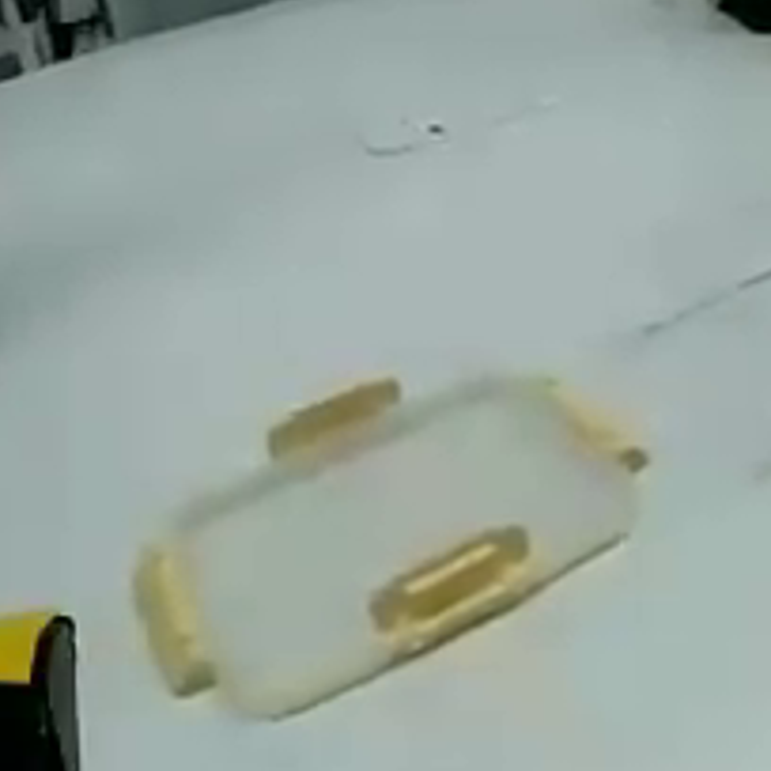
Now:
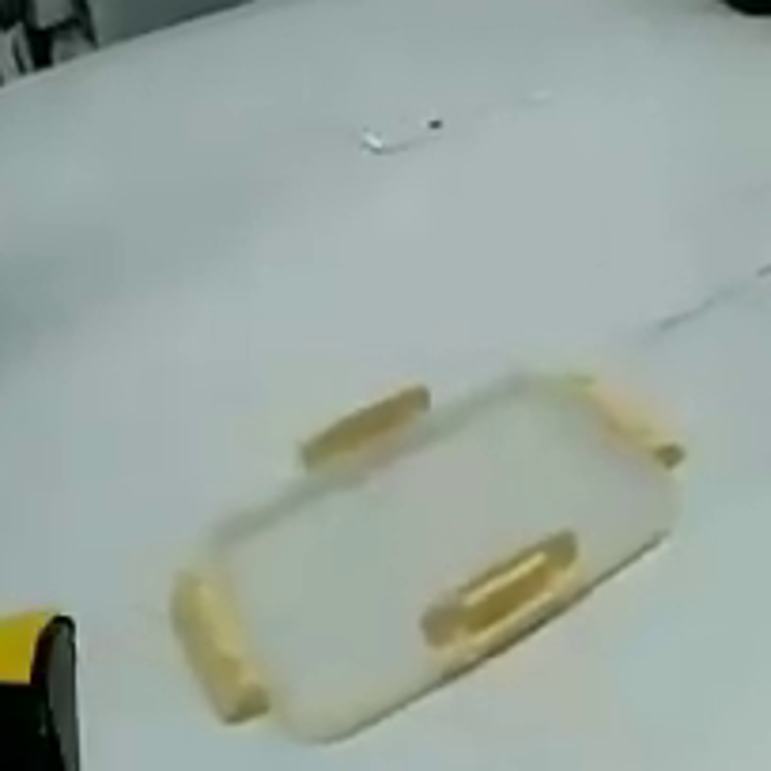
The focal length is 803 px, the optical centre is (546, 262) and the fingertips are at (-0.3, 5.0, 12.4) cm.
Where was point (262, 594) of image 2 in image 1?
[220, 576]
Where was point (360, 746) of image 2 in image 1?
[307, 725]
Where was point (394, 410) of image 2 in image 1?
[361, 401]
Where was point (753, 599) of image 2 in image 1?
[709, 604]
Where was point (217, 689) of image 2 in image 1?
[169, 663]
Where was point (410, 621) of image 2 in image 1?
[360, 606]
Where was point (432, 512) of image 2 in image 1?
[392, 503]
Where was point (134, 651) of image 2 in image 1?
[97, 625]
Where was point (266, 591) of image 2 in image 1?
[224, 573]
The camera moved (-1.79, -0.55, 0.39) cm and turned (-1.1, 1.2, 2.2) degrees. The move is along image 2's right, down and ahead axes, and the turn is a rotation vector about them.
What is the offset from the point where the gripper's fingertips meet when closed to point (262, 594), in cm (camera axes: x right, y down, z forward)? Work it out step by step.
Same point in image 1: (220, 576)
Lens distortion: too large to triangulate
Depth ≈ 26.9 cm
Right of the camera ≈ -10.6 cm
Down from the camera ≈ 12.4 cm
Offset = (right, down, depth) − fingertips = (-10.6, 12.4, 26.9) − (-0.3, 5.0, 12.4) = (-10.3, 7.4, 14.5) cm
Between the fingers? no
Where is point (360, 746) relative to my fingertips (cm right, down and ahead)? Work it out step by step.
Same point in image 1: (307, 725)
Lens distortion: too large to triangulate
Depth ≈ 21.9 cm
Right of the camera ≈ -6.0 cm
Down from the camera ≈ 15.5 cm
Offset = (right, down, depth) − fingertips = (-6.0, 15.5, 21.9) − (-0.3, 5.0, 12.4) = (-5.7, 10.5, 9.5) cm
Between the fingers? no
